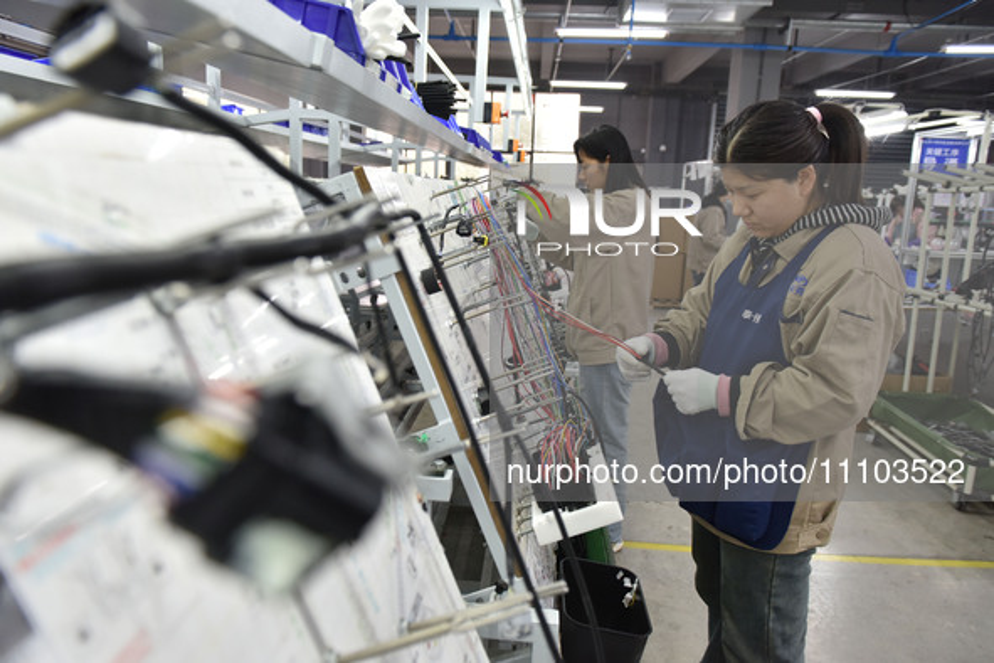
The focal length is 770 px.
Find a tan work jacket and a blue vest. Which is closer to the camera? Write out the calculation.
Tan work jacket: at (818, 359), depth ≈ 142.8 cm
Blue vest: at (713, 440), depth ≈ 170.0 cm
Compare the depths: 142.8 < 170.0
Closer to the camera: tan work jacket
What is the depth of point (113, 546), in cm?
59.5
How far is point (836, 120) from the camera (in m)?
1.47
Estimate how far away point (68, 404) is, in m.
0.47
